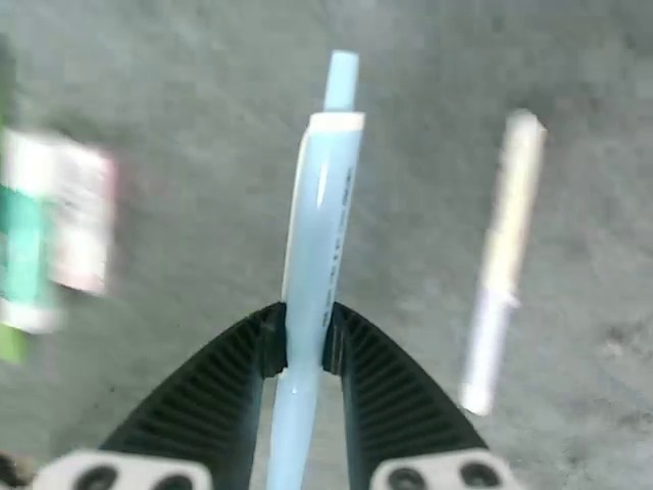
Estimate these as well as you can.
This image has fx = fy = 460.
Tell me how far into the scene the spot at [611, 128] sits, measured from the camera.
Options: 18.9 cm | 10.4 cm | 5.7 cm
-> 18.9 cm
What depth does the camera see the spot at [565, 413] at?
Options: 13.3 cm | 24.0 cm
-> 24.0 cm
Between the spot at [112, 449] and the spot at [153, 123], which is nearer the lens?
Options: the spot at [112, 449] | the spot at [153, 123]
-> the spot at [112, 449]
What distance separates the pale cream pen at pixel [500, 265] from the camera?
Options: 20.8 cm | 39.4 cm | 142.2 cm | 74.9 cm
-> 20.8 cm
